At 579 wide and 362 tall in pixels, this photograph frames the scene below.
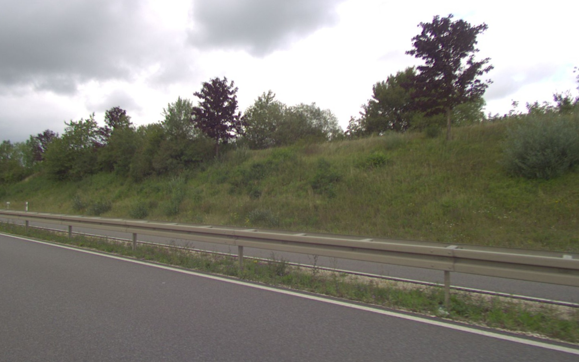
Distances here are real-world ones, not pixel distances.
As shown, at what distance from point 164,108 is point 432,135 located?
87.0ft

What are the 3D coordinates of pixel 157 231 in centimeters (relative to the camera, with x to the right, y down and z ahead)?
(-316, 118, 921)

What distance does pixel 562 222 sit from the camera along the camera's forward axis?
1667cm

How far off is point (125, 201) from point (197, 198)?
966 cm

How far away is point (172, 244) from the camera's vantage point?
467 inches

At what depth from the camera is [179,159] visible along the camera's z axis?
37758 millimetres

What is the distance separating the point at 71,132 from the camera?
50748 mm

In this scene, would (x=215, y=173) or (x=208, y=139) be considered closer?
(x=215, y=173)

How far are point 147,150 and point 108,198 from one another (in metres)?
6.60

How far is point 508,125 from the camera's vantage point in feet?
83.1

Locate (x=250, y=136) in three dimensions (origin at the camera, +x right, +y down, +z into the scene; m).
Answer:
(-4.26, -4.64, 42.69)

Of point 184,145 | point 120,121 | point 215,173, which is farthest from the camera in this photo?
point 120,121

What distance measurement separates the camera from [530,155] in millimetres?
19260

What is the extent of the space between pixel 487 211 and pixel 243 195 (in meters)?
15.6

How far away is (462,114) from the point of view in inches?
1280

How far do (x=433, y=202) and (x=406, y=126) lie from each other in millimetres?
18022

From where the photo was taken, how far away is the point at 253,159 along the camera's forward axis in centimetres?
3507

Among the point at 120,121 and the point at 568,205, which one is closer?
the point at 568,205

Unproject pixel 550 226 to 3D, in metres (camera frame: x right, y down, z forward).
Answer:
(10.15, 1.74, 16.65)

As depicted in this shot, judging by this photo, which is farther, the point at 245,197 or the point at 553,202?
the point at 245,197

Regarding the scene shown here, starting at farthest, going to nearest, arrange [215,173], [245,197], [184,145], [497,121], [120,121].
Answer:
[120,121], [184,145], [215,173], [497,121], [245,197]

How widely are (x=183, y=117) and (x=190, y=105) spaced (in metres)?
2.26

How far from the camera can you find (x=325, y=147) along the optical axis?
105ft
